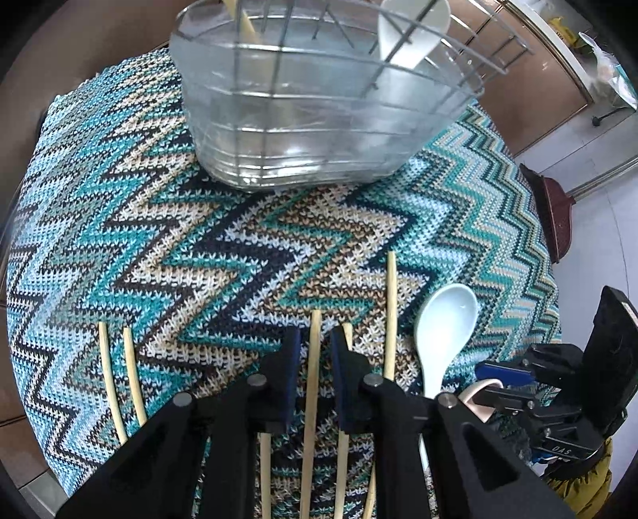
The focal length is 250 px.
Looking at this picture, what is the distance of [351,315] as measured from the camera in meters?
0.13

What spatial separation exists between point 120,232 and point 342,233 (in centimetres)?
13.2

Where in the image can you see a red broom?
[555,216]

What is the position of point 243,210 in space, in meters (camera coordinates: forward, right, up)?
(0.129, -0.040, 0.032)

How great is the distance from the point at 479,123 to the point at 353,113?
0.954 ft

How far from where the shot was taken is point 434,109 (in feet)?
0.28

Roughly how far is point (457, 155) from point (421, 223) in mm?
107

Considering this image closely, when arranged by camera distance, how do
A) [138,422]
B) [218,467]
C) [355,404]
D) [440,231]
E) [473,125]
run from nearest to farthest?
[218,467], [355,404], [138,422], [440,231], [473,125]

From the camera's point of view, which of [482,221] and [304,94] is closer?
[304,94]

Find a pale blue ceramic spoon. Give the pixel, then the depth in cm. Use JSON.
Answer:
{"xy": [447, 319], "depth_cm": 13.0}

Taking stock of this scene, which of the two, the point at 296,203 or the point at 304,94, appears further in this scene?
the point at 296,203

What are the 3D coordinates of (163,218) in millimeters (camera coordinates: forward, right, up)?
(115, -85, 28)

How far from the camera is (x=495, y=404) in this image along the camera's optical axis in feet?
0.36

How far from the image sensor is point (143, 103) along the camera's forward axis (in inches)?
4.84

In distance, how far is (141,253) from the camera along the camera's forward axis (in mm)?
109

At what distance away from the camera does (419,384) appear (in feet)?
0.43

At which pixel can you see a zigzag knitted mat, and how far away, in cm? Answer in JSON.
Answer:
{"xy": [199, 240], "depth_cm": 11.9}

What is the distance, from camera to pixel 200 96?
0.224ft

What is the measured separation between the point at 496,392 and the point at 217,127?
8.39 inches

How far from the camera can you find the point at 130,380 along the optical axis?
92mm
